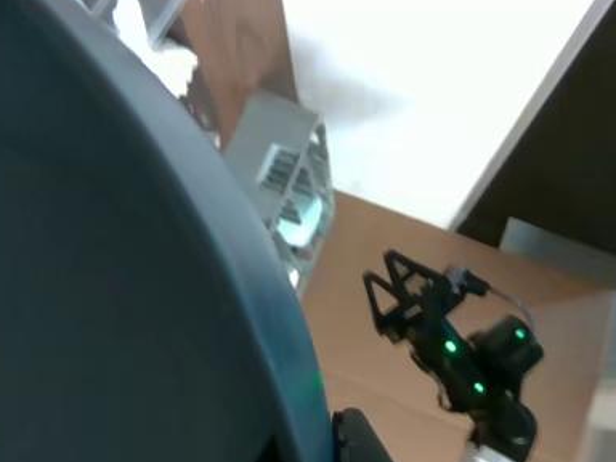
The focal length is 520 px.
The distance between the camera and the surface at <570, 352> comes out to 47.3 inches.
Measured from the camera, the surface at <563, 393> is 46.1 inches away.
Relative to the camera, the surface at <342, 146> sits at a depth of 42.6 inches.
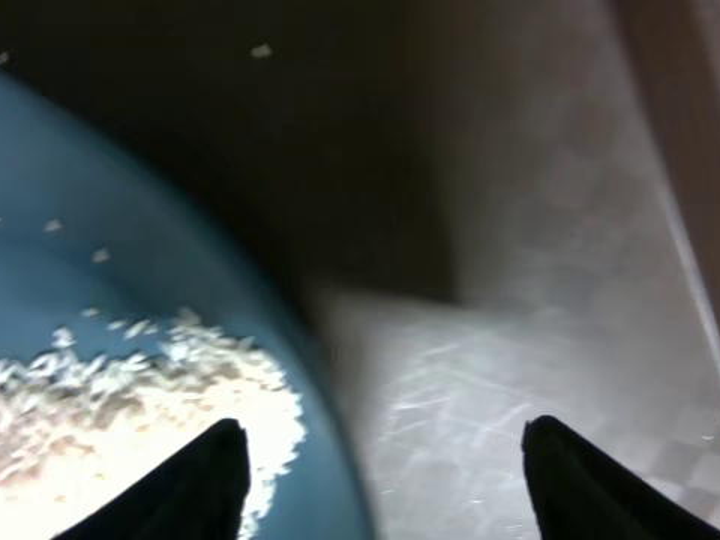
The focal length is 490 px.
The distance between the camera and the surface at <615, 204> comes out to 4.6 inches.
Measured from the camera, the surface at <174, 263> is 4.7 inches away.
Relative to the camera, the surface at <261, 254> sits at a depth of 4.8 inches.
